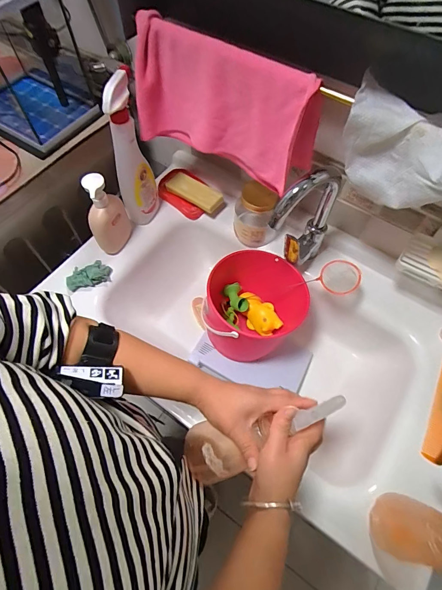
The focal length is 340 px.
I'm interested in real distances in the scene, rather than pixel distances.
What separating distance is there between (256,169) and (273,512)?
0.504 metres

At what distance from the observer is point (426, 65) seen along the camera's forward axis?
0.393 meters

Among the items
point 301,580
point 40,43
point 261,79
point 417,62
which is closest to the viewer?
point 417,62

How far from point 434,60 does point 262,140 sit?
23.3 centimetres

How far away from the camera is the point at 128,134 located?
1.928 ft

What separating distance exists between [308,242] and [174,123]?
335 millimetres

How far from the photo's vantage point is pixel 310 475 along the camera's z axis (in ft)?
1.759

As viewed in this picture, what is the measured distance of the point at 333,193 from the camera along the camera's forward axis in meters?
0.555

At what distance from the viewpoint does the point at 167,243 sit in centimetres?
78.3

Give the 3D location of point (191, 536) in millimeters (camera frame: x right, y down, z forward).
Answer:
(-34, 279, 388)

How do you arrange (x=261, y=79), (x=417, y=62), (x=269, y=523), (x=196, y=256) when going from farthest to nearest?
1. (x=196, y=256)
2. (x=261, y=79)
3. (x=417, y=62)
4. (x=269, y=523)

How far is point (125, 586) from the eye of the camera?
21.8 centimetres

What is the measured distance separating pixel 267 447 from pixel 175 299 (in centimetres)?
47.9

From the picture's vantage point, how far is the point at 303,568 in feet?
3.638

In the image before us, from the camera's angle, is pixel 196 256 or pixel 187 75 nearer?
pixel 187 75

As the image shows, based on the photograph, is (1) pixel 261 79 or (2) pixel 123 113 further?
(2) pixel 123 113

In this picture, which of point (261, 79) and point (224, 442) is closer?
point (261, 79)

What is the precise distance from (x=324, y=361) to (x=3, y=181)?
29.64 inches

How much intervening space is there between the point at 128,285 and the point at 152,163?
0.412 metres

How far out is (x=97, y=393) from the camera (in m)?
0.354

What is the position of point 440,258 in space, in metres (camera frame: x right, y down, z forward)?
(0.380, -0.063, 0.583)

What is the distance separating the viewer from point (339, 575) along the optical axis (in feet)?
3.518

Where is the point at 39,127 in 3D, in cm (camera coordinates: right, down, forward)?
(-38.1, -35.0, 70.5)
